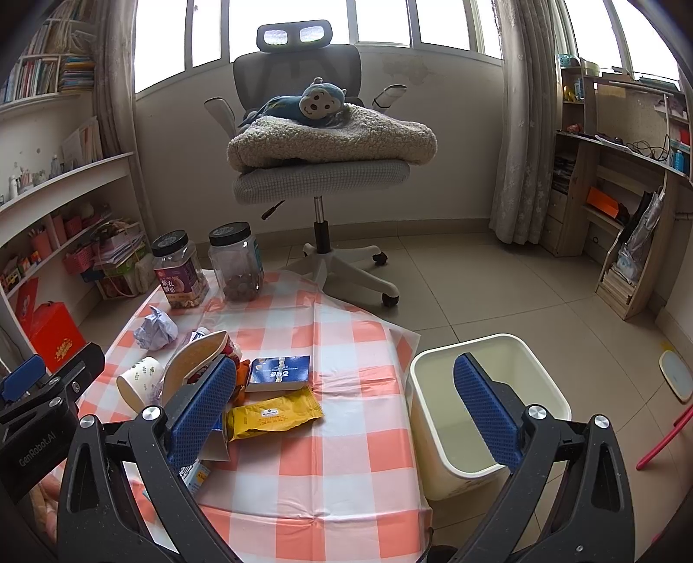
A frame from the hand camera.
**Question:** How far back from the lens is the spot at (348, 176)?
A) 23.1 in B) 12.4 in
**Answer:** A

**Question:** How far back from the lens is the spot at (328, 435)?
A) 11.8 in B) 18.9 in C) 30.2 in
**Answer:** A

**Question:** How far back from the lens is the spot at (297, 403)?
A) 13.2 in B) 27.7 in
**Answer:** A

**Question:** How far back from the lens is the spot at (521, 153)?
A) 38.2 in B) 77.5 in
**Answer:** A

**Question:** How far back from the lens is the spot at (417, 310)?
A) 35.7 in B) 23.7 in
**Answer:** A

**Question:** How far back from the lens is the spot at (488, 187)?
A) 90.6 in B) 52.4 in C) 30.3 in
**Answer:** B

